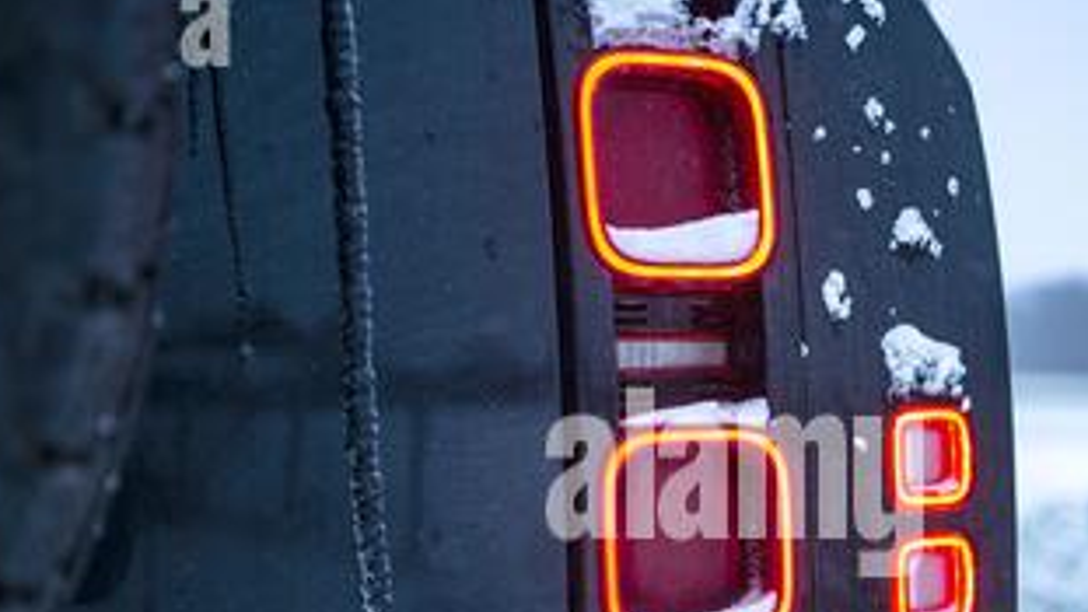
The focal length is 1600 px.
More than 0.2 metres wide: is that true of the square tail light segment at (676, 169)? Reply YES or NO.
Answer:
NO
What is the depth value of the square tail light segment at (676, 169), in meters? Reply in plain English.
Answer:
Close to 0.760 metres.
